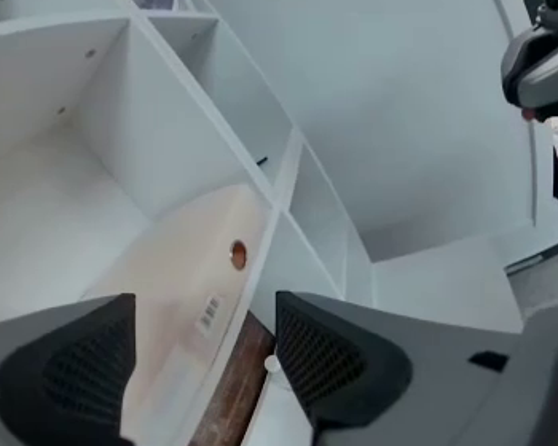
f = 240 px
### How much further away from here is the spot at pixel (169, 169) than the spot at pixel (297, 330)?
21.2 centimeters

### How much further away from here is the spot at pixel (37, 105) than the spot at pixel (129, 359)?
9.0 centimeters

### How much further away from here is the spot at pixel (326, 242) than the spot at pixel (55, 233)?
40.3 centimeters

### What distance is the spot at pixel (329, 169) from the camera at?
93.0 centimeters

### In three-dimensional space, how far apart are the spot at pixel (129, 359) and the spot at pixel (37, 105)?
31.5 centimeters

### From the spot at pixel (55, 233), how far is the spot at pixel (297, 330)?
33.7 centimeters

